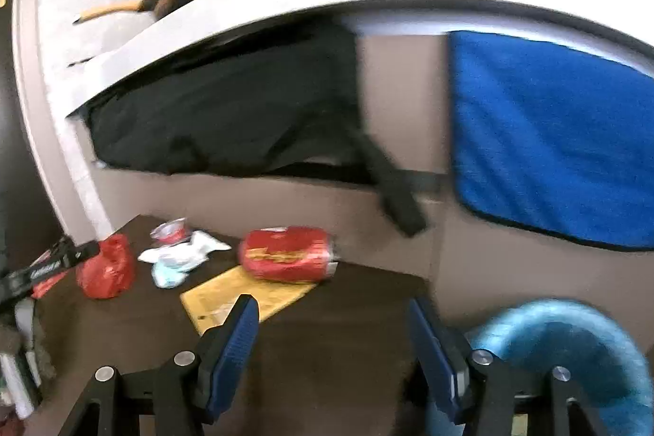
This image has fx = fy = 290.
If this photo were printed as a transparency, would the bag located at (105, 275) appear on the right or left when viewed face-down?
right

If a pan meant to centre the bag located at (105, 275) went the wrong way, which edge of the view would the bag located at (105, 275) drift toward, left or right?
left

